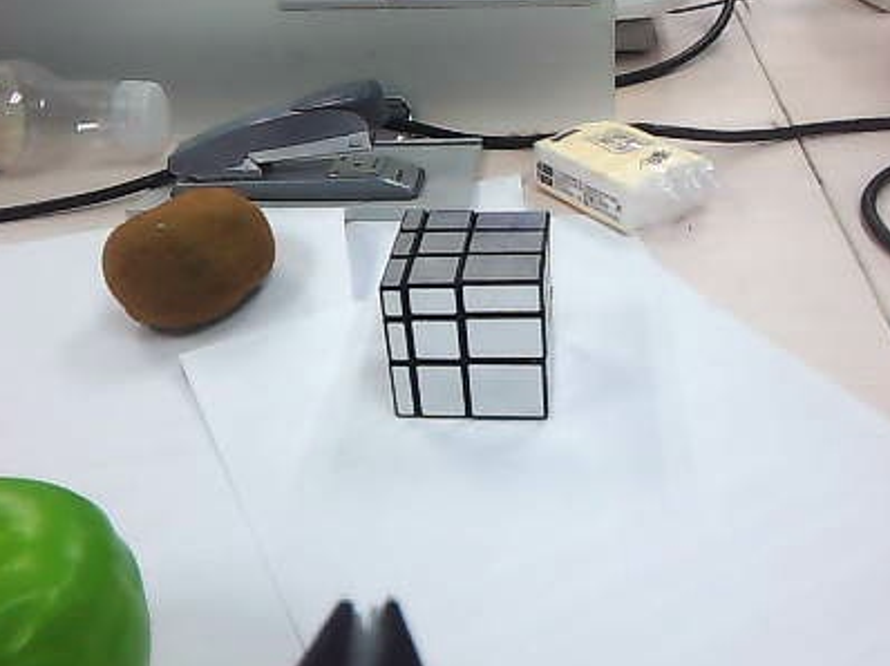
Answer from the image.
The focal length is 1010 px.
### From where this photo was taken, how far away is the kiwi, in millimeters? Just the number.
428

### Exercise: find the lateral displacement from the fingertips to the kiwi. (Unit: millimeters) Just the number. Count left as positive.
112

